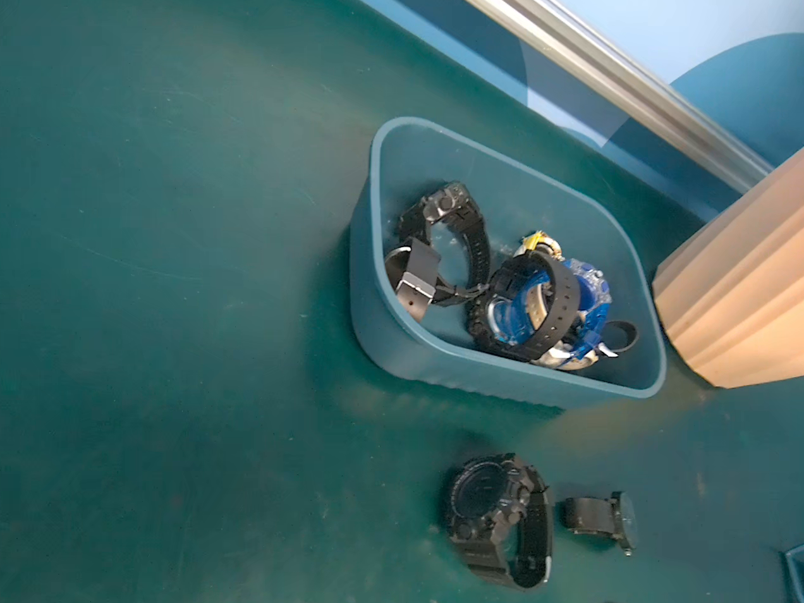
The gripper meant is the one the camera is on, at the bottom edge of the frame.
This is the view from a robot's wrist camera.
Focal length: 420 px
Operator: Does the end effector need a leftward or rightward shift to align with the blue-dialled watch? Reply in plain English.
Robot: Measured against the claw, the blue-dialled watch lies right.
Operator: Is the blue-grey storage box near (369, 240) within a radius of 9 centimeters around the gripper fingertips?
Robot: No
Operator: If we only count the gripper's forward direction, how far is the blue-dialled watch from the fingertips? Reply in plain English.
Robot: Looking down the gripper's axis, the fingertips are behind the blue-dialled watch by 15.1 centimeters.
